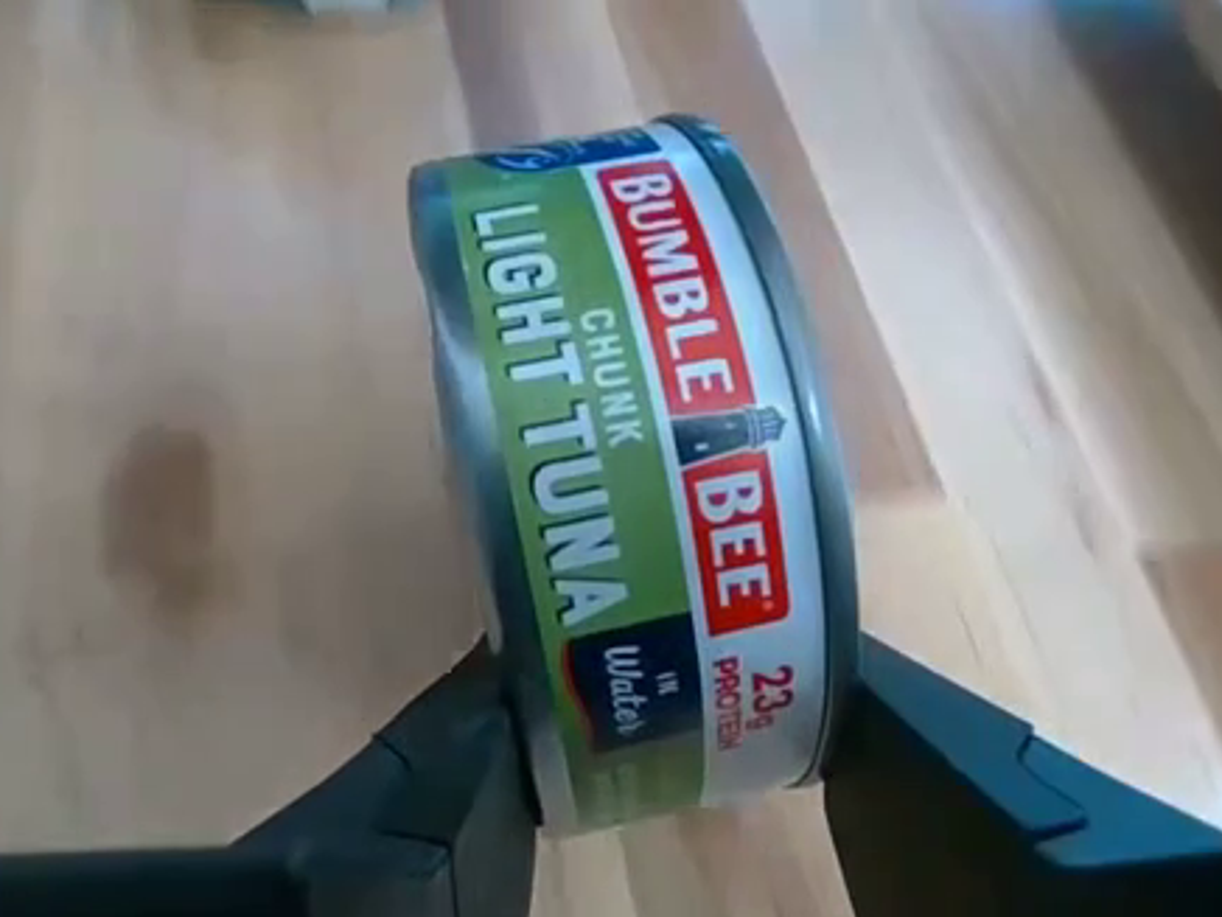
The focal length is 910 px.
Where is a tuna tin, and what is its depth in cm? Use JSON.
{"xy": [637, 433], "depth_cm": 7.9}
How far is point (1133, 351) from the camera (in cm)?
23.4
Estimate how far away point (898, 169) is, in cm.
24.3
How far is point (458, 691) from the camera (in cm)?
8.6
